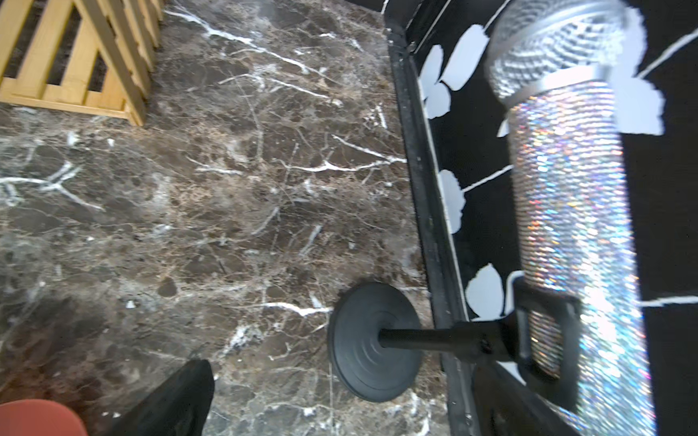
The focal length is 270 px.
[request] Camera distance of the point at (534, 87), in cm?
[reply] Around 12.0 centimeters.
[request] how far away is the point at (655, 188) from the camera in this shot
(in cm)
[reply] It's roughly 24.5 centimeters from the lens.
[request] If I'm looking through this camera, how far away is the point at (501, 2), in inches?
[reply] That's 15.3 inches.
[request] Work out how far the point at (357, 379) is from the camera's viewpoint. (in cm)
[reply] 26.8 centimeters or so.
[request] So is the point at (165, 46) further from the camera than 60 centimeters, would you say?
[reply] Nope
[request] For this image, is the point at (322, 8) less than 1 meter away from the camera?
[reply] Yep
